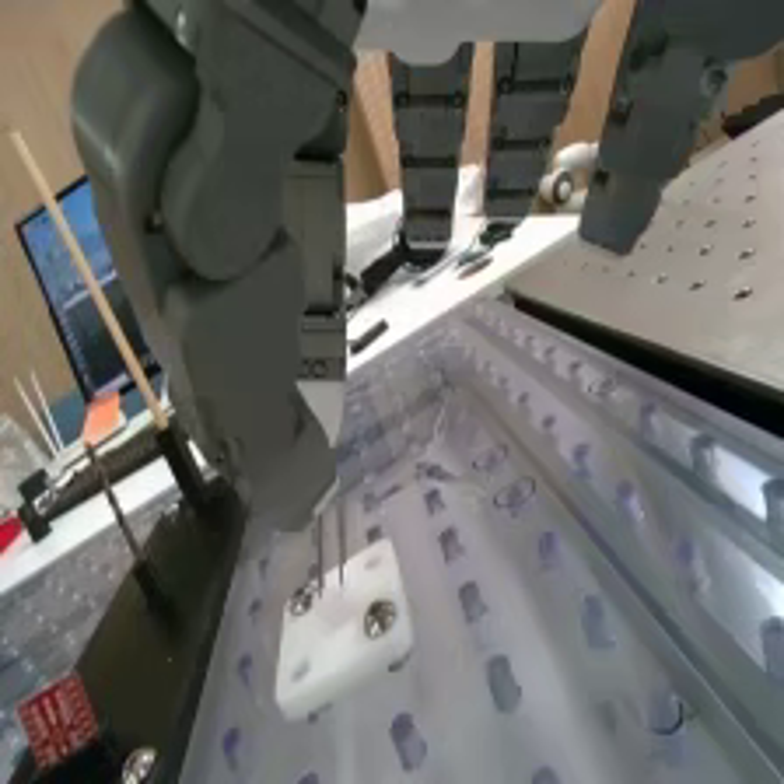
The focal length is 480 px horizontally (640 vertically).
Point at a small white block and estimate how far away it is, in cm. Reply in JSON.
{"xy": [344, 628], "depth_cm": 13.7}
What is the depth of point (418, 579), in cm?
15.2
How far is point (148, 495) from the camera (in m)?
0.651
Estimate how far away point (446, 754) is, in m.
0.104
